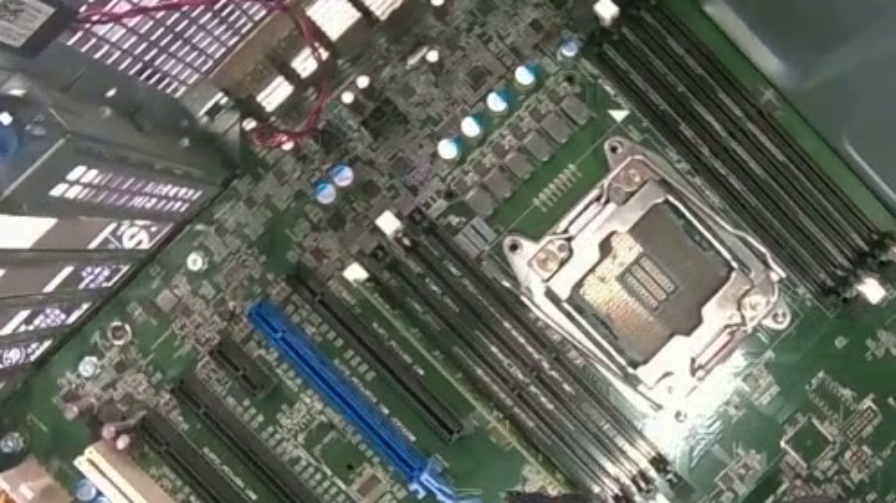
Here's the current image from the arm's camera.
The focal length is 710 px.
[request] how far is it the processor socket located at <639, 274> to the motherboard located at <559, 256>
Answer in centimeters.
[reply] 3.3 centimeters
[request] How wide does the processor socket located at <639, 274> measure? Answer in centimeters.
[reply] 8.4 centimeters
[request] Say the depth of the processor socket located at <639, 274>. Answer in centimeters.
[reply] 28.2 centimeters
